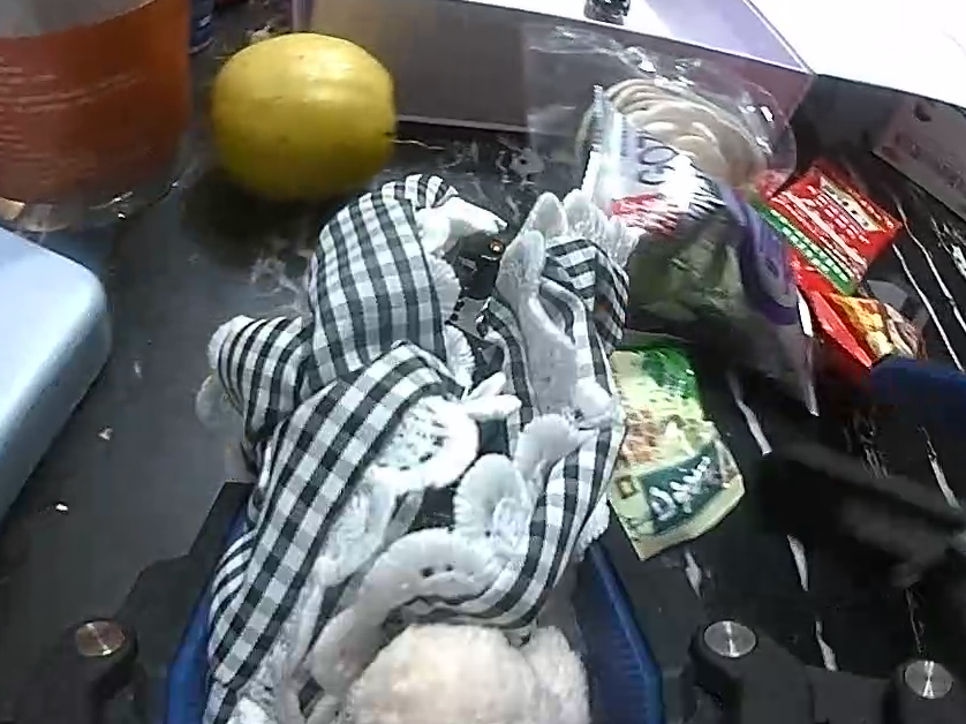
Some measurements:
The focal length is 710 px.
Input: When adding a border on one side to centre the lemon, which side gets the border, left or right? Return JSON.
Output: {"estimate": "left"}
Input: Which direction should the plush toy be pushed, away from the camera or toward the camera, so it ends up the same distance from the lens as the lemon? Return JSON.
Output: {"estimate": "away from the camera"}
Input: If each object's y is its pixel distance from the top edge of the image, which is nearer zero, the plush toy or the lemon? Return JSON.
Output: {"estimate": "the lemon"}
